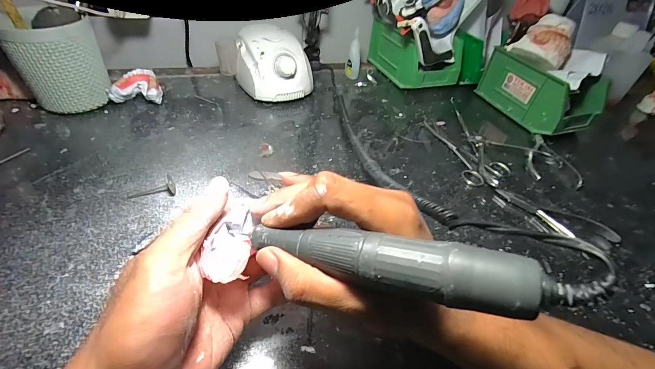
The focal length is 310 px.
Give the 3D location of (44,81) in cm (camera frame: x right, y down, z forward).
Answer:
(-34.5, -12.5, 37.9)

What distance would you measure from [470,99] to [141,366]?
0.63 meters

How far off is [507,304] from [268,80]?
1.402 feet

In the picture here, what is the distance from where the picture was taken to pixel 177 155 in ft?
1.24

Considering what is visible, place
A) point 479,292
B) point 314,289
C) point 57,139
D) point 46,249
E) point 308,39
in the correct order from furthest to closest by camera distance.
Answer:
point 308,39
point 57,139
point 46,249
point 314,289
point 479,292

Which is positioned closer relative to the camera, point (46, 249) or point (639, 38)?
point (46, 249)

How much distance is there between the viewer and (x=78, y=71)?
1.271ft

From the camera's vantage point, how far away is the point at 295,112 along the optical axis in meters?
0.48

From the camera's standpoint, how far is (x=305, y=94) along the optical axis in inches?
19.49

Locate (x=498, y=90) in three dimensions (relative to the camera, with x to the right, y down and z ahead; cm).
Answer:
(30.2, -16.5, 54.7)

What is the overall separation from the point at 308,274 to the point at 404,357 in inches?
5.16

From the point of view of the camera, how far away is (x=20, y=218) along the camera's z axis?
0.942 ft

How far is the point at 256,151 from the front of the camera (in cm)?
39.9

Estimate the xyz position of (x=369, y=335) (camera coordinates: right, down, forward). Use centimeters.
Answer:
(3.3, 11.8, 24.2)

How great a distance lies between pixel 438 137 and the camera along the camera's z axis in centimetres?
46.2

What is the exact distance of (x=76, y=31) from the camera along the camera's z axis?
37.4 centimetres

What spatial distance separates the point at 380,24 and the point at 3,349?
0.66 meters

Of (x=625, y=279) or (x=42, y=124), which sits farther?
(x=42, y=124)

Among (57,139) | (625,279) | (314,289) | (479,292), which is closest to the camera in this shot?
(479,292)

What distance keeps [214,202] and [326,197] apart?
7.6 cm

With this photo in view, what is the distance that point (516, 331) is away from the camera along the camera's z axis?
184 millimetres

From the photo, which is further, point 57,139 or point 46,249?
point 57,139

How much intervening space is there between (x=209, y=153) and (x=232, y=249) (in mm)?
217
